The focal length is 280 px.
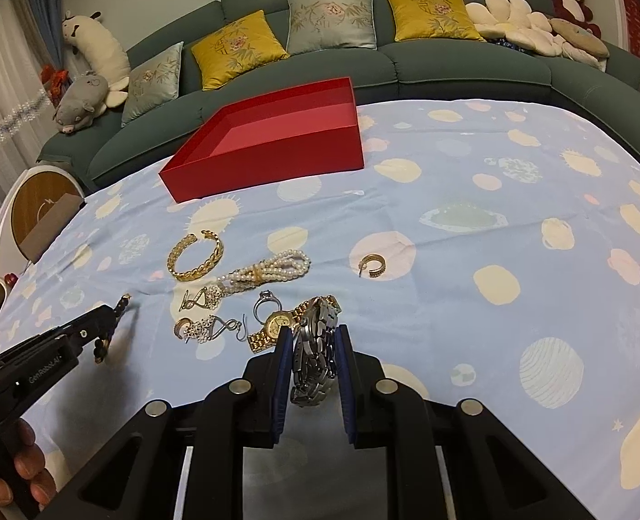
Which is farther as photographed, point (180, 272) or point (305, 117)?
point (305, 117)

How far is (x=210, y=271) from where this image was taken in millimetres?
225

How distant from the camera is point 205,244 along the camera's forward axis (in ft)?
0.82

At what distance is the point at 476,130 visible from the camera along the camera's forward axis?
0.29 metres

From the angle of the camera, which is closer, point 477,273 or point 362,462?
point 362,462

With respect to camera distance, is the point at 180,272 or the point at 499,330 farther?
the point at 180,272

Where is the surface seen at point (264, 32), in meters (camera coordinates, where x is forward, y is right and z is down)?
(0.993, -0.255, -1.084)

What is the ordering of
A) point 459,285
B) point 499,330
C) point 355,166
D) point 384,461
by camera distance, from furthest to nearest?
point 355,166 → point 459,285 → point 499,330 → point 384,461

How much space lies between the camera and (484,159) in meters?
0.25

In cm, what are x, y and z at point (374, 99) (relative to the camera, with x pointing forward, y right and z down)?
(82.3, 18.6, -54.1)

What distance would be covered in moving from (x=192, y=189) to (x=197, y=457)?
1.042ft

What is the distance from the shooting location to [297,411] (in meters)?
0.14

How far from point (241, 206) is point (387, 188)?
0.15 meters

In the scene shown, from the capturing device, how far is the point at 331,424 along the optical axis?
0.13 metres

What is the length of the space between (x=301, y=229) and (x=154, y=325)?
0.490ft

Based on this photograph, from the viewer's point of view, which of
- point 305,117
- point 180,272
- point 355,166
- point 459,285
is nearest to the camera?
point 459,285

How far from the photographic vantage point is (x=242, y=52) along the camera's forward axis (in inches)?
38.39

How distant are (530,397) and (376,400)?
111 mm

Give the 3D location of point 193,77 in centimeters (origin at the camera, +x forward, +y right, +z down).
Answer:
(112.0, -64.9, -95.3)

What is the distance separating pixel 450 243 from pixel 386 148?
0.16 m

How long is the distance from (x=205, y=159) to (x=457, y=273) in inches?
10.52

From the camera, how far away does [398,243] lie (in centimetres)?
20.0

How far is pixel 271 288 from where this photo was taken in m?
0.20
